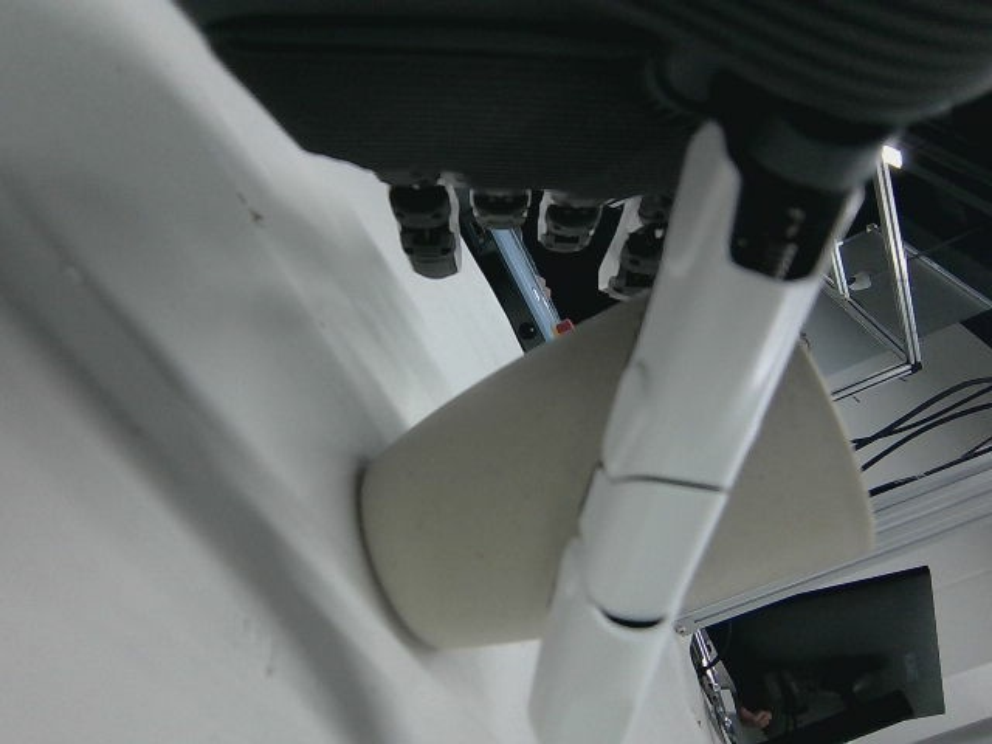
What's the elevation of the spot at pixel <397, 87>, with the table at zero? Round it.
About 6 centimetres.

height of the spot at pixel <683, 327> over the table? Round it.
About 8 centimetres.

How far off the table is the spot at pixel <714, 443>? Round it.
About 8 centimetres.

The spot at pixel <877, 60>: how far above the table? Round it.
About 10 centimetres.

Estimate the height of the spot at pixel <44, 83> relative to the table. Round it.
About 0 centimetres.

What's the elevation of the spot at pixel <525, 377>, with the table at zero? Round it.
About 5 centimetres.

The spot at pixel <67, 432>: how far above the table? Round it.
About 0 centimetres.

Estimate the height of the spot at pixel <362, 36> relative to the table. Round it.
About 6 centimetres.

